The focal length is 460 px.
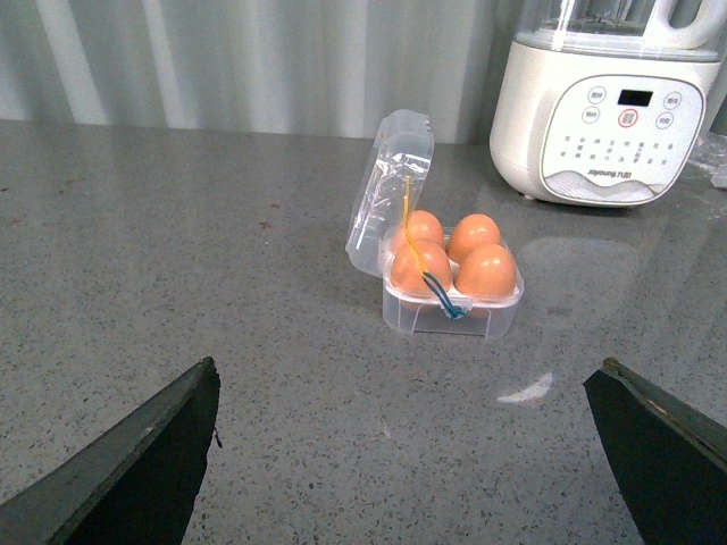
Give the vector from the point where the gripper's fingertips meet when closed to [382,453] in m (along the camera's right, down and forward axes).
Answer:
(0.001, 0.070, 0.136)

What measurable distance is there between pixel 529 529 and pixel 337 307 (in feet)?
0.635

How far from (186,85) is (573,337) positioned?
66.5cm

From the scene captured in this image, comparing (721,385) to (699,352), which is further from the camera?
(699,352)

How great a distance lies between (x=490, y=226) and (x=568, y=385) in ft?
0.420

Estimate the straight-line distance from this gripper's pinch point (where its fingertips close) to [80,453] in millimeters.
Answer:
62

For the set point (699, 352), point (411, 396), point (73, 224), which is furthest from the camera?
point (73, 224)

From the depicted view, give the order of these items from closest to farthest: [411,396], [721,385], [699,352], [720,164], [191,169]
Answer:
[411,396] → [721,385] → [699,352] → [191,169] → [720,164]

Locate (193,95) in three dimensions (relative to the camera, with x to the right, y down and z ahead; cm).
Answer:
(-26.7, -29.0, 71.2)

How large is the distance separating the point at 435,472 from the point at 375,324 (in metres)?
0.124

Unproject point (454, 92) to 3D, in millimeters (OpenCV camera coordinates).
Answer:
(145, -293, 709)

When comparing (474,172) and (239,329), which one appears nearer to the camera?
(239,329)

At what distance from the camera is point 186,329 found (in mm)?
315

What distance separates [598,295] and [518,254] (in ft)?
0.269

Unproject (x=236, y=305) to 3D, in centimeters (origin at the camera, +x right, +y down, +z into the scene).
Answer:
(-9.5, 2.0, 34.1)

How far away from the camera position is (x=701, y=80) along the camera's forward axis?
0.437 m

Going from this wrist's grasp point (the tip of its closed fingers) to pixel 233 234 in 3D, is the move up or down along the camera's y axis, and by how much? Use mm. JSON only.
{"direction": "up", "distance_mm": 65}

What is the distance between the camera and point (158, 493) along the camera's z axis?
75 millimetres

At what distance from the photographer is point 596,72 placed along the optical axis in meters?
0.438

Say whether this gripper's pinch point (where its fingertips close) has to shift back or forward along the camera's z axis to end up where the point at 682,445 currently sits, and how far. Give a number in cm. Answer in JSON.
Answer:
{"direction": "back", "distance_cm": 2.6}

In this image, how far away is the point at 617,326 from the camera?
34.5 centimetres

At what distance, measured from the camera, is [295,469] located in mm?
227

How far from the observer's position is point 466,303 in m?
0.302

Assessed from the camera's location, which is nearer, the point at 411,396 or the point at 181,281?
the point at 411,396

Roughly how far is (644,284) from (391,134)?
28.4cm

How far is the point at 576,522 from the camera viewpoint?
0.211 m

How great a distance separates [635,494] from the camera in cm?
8.7
